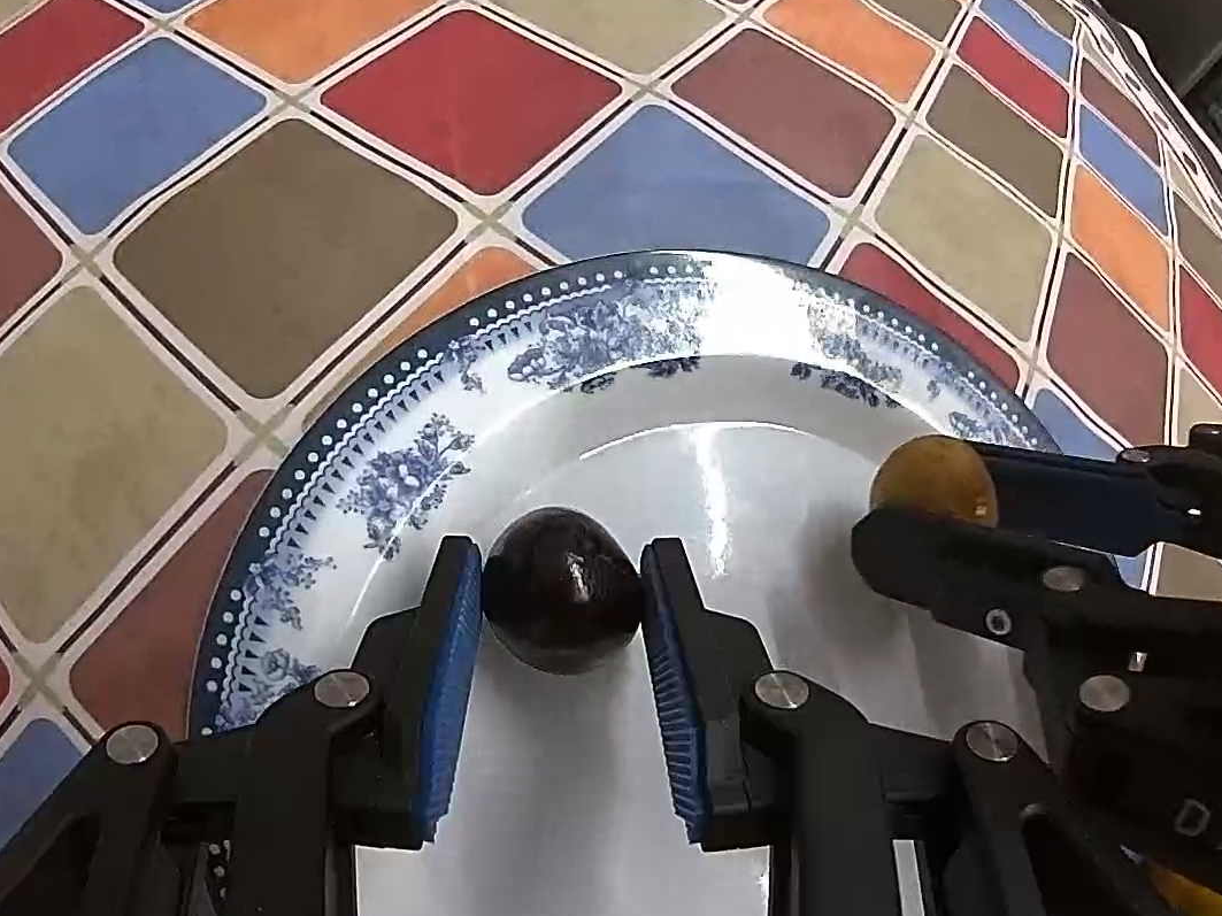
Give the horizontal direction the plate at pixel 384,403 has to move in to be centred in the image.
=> Right
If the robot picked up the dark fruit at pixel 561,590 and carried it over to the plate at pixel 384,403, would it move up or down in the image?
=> Up
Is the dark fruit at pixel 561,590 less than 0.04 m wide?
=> Yes
